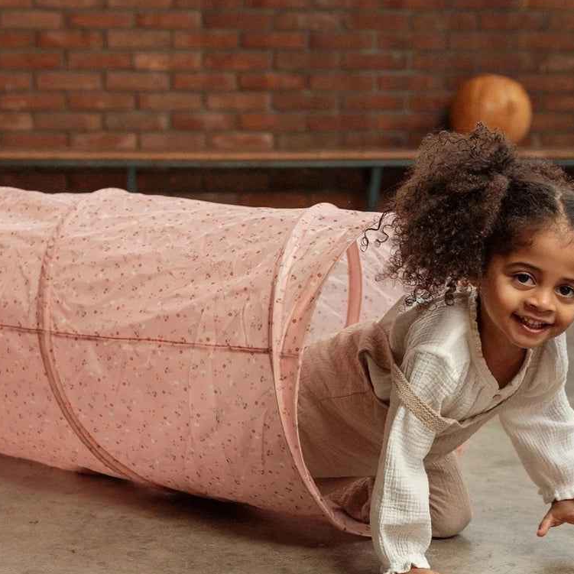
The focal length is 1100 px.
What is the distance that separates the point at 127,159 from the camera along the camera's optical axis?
4.42 metres

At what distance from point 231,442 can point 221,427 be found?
0.09 ft

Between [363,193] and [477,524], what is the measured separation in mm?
3023

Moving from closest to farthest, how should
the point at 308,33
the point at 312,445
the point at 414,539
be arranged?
the point at 414,539 → the point at 312,445 → the point at 308,33

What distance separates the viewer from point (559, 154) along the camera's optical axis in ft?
15.0

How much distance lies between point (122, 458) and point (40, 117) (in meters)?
3.04

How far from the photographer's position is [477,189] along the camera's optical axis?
62.2 inches

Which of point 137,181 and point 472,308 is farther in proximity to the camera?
point 137,181

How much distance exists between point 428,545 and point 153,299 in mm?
586

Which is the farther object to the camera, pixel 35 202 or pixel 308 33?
pixel 308 33

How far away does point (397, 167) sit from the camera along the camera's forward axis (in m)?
4.76

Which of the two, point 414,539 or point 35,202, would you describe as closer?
point 414,539

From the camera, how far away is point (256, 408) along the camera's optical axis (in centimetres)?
167

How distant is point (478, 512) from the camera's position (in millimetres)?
1951

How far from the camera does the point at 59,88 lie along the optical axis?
4.61 m

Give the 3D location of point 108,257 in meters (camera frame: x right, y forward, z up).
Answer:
(-0.30, 1.86, 0.05)

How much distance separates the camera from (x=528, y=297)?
156cm

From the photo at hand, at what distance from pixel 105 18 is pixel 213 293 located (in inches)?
122

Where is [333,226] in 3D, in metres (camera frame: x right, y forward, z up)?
(0.08, 1.82, 0.10)

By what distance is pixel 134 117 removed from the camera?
15.2 feet

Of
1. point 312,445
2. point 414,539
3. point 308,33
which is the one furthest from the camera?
point 308,33

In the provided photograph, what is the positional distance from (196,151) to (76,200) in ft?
8.46

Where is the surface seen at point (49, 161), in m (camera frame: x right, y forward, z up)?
(-0.95, 4.40, 0.50)
